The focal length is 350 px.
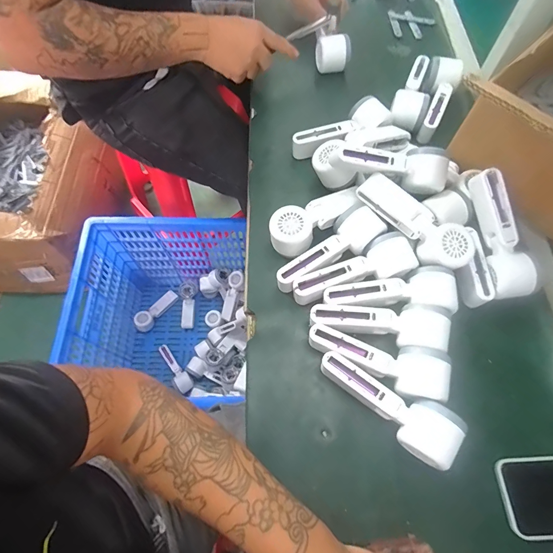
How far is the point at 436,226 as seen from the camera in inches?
17.76

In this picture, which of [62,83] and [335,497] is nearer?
[335,497]

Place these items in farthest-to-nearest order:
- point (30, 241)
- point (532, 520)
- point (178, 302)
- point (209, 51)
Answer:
point (178, 302) → point (30, 241) → point (209, 51) → point (532, 520)

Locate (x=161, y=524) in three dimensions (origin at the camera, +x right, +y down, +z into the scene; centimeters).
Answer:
(-15.7, 33.9, 47.3)

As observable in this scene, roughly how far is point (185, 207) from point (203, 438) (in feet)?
2.429

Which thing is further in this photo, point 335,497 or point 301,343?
point 301,343

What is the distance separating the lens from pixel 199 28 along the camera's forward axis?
0.524 metres

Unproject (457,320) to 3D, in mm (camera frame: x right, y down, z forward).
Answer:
(245, 60, 467)

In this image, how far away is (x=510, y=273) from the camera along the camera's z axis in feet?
1.470

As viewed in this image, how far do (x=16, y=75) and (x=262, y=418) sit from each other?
1303mm

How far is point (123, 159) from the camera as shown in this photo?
1.168m

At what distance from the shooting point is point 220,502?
305mm

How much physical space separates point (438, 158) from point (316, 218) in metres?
0.187

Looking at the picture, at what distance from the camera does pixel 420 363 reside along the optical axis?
40.3cm

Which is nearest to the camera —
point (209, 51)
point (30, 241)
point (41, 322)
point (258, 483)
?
point (258, 483)

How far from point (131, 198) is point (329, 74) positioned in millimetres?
829

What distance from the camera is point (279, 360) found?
435 millimetres

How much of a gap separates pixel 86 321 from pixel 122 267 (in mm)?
255

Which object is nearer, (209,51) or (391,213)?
(391,213)

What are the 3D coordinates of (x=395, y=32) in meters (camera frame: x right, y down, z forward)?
(0.247, -0.506, 0.719)

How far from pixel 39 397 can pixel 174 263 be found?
90.0 cm

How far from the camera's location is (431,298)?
0.437 m

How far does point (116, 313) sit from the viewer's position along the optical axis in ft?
3.459
